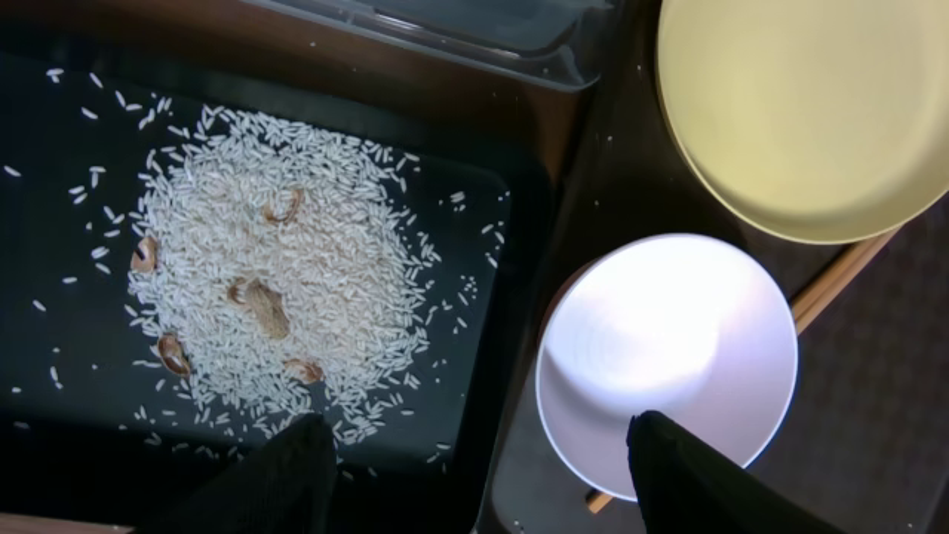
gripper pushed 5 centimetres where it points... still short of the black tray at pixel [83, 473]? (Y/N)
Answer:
Y
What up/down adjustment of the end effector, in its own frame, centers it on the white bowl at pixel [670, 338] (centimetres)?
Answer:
down: 7.1 centimetres
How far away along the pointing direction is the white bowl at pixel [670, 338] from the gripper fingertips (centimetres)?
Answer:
around 13.8 centimetres
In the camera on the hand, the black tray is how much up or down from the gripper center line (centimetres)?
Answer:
down: 11.0 centimetres
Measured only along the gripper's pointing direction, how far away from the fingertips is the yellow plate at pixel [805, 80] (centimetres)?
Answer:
around 19.0 centimetres
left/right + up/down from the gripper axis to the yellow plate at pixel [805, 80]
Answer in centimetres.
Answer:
right: 16.8 centimetres, up: 5.1 centimetres
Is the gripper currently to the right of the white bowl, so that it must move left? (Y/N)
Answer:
N
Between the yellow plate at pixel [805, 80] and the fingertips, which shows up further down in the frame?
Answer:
the fingertips
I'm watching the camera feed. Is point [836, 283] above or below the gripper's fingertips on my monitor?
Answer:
above
